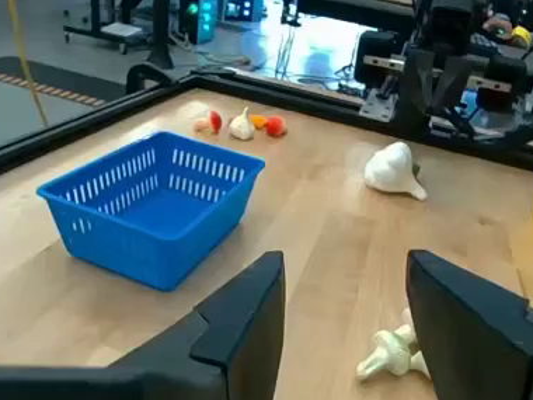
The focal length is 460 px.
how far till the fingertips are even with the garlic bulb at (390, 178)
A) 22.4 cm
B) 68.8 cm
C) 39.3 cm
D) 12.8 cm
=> C) 39.3 cm
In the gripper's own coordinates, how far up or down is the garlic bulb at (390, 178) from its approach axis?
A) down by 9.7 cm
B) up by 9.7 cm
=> A) down by 9.7 cm
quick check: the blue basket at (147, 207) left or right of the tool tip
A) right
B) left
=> B) left
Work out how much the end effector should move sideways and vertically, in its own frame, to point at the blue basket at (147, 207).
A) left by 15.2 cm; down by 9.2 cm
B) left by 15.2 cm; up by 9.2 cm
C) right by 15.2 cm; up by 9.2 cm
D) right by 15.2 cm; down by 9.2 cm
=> A) left by 15.2 cm; down by 9.2 cm
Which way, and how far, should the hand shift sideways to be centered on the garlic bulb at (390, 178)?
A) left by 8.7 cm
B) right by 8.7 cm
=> B) right by 8.7 cm
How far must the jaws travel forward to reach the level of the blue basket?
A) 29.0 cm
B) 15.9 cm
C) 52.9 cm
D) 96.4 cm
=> A) 29.0 cm
